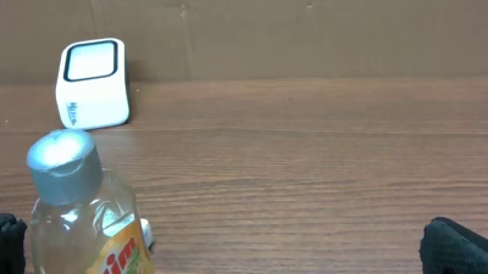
How far does the bottle sit from the gripper fingertips?
(A) 13 centimetres
(B) 7 centimetres
A
